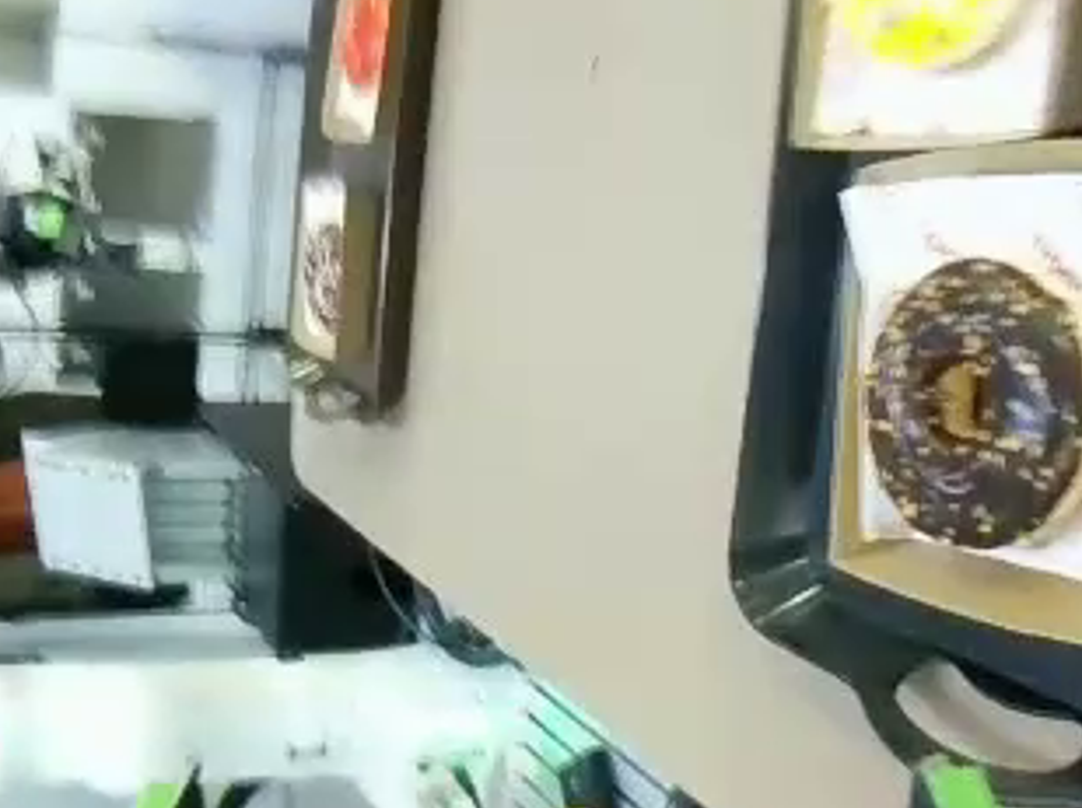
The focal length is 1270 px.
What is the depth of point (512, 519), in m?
0.784
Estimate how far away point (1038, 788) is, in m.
0.363
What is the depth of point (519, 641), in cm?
77.4
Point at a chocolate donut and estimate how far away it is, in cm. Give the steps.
Pixel: (985, 404)
Edges: (967, 547), (986, 261)
Apparent size = √((986 - 967)² + (547 - 261)²) = 287 px
Physical size ≈ 9.0 cm
Distance from the camera = focal length × physical size / apparent size = 1270 × 9.0 / 287 = 39.8 cm
